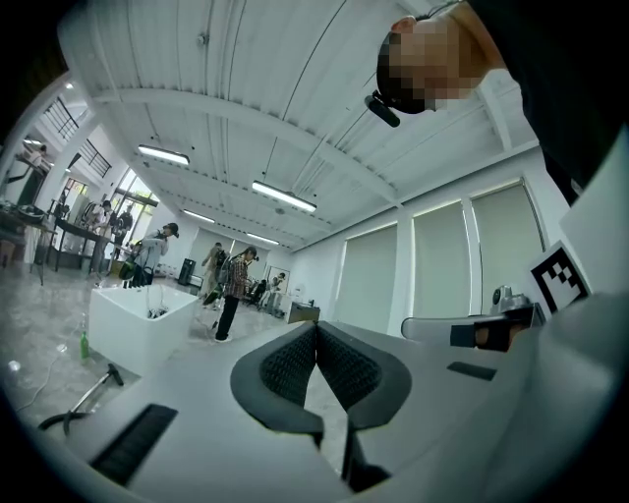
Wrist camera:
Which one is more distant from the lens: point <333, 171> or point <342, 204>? point <342, 204>
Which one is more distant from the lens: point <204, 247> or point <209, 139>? point <204, 247>
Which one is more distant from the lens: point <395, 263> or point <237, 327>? point <237, 327>
